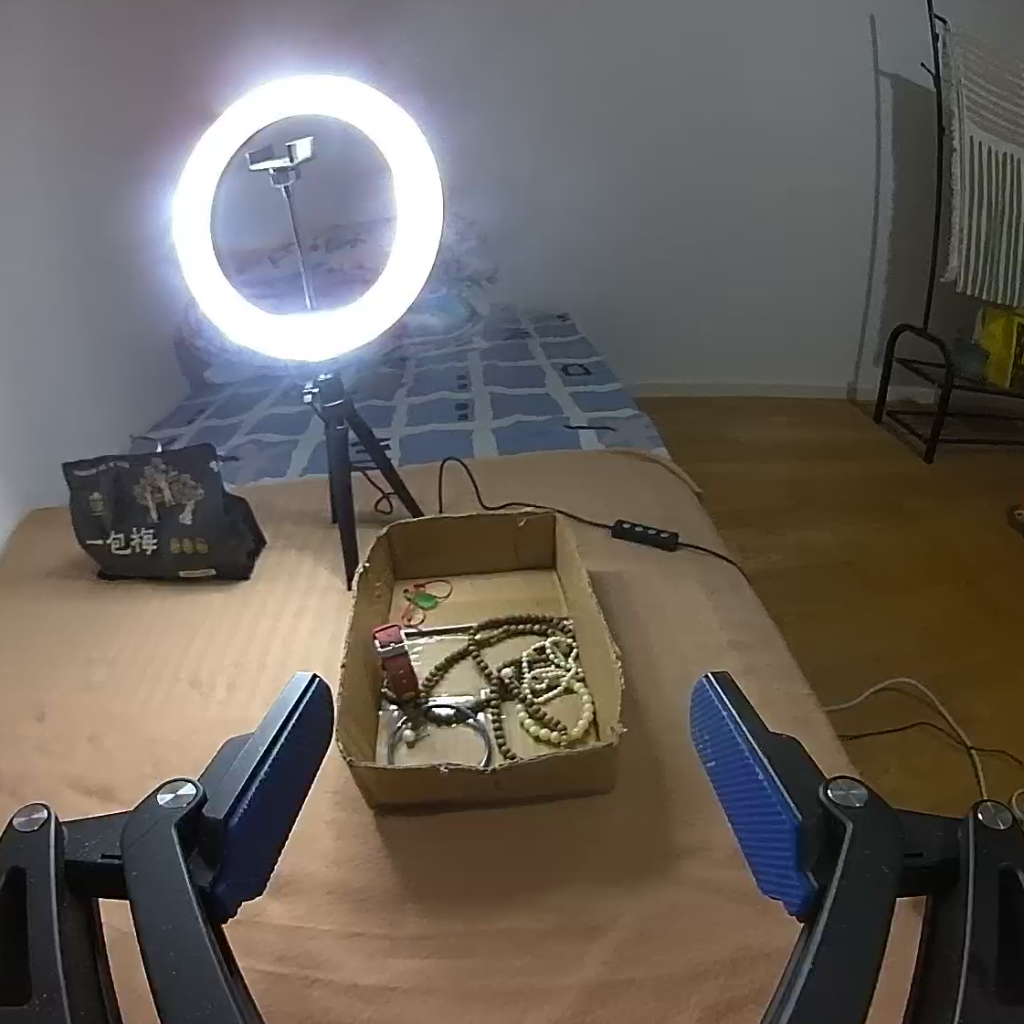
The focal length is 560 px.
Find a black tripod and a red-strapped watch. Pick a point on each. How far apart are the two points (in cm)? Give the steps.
Black tripod: at (328, 394), depth ≈ 50.2 cm
Red-strapped watch: at (388, 638), depth ≈ 38.2 cm
Offset across the image ≈ 22.2 cm
Depth offset = 50.2 − 38.2 = 12.0 cm
Total distance = √(offset across the image² + depth offset²) = √(22.2² + 12.0²) = 25.2 cm
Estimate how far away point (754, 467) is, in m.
1.405
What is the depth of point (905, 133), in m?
1.261
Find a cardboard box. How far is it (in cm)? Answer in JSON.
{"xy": [505, 563], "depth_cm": 52.9}
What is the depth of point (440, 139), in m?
1.342
